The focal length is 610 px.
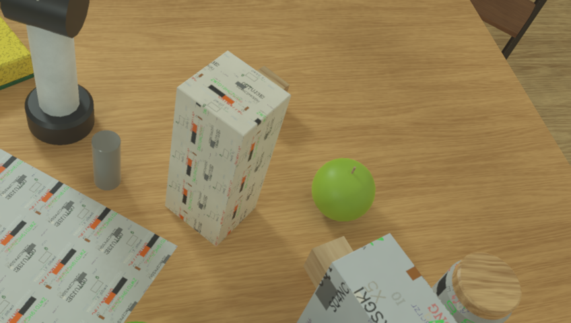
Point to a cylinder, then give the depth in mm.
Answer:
[106,159], 608 mm

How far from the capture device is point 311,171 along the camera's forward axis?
72.4cm

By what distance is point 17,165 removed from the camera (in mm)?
646

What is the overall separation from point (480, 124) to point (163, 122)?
1.388ft

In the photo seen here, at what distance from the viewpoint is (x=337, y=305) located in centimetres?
48.4

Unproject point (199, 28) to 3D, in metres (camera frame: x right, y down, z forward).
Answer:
(-0.116, -0.180, 0.829)

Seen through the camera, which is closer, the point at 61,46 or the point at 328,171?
the point at 61,46

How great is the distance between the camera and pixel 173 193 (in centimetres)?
62.6

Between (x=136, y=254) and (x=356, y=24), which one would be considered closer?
(x=136, y=254)

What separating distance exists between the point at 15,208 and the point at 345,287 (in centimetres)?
35.6

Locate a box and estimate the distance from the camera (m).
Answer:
(222, 145), 0.518 m

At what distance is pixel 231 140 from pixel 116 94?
28.1cm

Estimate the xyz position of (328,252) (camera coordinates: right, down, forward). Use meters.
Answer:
(0.043, 0.091, 0.618)

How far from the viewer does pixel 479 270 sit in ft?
1.737

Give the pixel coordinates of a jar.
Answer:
(479, 289)

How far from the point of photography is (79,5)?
557 mm

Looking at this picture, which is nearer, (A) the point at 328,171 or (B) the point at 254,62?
(A) the point at 328,171

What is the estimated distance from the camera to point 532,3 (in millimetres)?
2097

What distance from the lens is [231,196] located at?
0.570m

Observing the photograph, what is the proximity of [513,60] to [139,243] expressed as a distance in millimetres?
2084
